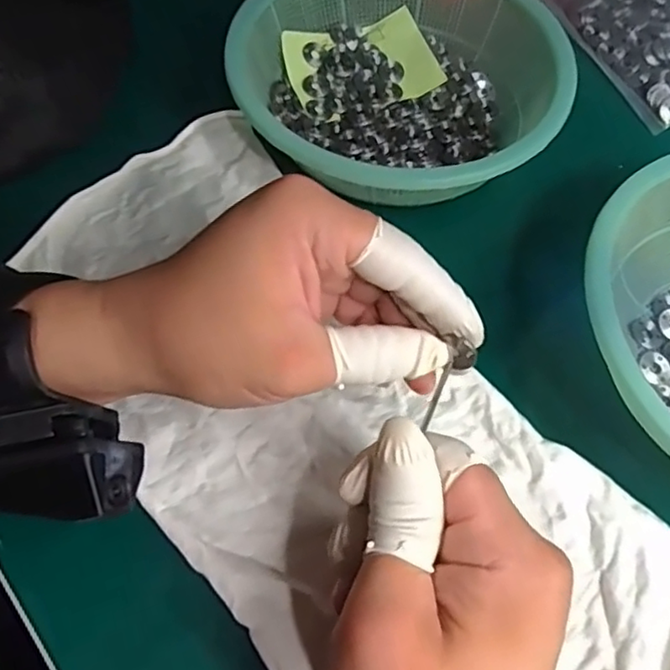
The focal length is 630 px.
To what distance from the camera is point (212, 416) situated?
0.993 feet

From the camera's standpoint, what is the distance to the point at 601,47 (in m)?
0.417

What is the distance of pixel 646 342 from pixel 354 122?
0.208 meters

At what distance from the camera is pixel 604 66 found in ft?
1.369

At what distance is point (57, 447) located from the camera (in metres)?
0.249

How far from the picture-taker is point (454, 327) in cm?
23.4

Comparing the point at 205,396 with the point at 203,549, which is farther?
the point at 203,549

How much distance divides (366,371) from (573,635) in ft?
0.463

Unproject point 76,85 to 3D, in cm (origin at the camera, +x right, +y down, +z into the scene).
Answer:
(-15.0, -14.7, 36.7)

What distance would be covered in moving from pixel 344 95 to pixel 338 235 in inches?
7.99

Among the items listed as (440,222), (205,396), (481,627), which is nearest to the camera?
(481,627)

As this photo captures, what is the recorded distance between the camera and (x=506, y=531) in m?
0.200

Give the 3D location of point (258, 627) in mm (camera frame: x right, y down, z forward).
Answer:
(-29, 113, 265)

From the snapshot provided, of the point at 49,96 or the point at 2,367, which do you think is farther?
the point at 49,96

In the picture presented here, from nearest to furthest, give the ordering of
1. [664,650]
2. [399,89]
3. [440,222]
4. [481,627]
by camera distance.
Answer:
[481,627], [664,650], [440,222], [399,89]

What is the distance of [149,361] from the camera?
22.3 cm

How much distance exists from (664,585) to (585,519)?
0.126 ft

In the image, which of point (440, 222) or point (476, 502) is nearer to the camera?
point (476, 502)

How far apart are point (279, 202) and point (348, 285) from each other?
5.4 cm

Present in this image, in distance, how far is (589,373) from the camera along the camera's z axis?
323 millimetres

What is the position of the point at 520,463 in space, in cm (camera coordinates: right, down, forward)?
(8.5, 5.8, 29.1)

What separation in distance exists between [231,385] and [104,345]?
0.158ft

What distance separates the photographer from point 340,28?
39.6cm
